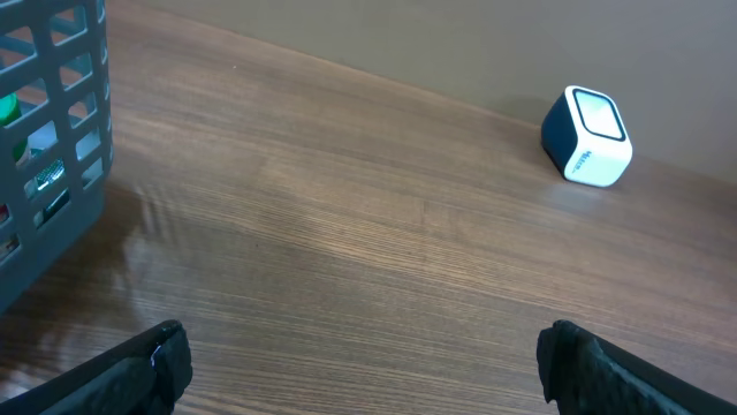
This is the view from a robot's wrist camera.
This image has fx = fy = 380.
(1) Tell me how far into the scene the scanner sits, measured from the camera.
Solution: 19 inches
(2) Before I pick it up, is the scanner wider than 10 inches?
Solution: no
